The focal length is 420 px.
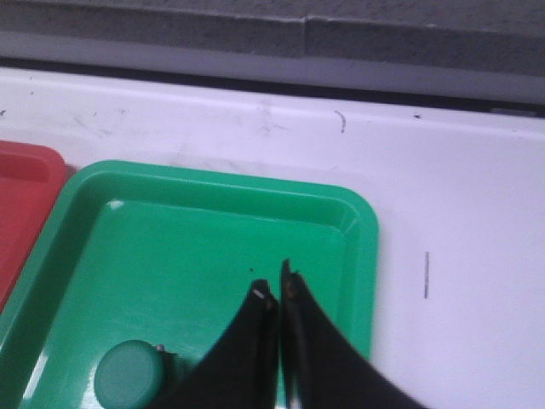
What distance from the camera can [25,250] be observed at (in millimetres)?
320

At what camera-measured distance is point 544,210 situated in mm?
345

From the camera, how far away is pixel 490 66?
343 millimetres

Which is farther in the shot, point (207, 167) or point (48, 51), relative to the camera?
point (48, 51)

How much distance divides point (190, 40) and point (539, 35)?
0.921 feet

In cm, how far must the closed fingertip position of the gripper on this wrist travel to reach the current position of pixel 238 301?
21.5

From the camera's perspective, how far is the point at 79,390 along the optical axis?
29.3cm

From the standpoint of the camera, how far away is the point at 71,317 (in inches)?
12.57

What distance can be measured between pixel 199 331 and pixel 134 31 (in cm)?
27.0

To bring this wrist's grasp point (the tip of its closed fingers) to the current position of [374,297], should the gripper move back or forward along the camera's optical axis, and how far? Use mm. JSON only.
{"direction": "forward", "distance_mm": 177}

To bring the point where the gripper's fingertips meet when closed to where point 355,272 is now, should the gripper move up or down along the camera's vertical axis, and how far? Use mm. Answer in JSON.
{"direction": "down", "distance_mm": 24}

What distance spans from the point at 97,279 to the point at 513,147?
37.2 centimetres

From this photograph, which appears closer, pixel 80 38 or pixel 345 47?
pixel 345 47

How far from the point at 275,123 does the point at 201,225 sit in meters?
0.127

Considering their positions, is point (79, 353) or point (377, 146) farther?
point (377, 146)

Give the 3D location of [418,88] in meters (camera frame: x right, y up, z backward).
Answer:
(0.140, 0.100, -0.396)

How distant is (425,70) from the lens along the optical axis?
369mm

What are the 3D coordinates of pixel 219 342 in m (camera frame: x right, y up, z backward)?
(-0.010, -0.028, -0.081)

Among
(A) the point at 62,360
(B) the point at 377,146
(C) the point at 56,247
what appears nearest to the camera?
(A) the point at 62,360

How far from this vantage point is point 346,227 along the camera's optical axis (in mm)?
336

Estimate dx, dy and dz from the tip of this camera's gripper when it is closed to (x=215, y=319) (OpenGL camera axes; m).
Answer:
(-0.044, -0.063, -0.201)

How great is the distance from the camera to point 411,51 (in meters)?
0.346

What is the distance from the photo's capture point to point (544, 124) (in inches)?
15.19

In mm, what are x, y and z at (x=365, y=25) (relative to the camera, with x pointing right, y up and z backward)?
(76, 133, -334)

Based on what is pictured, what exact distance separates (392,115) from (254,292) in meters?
0.339

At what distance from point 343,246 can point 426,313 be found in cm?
7.7

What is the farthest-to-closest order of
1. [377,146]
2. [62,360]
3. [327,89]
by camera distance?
1. [327,89]
2. [377,146]
3. [62,360]
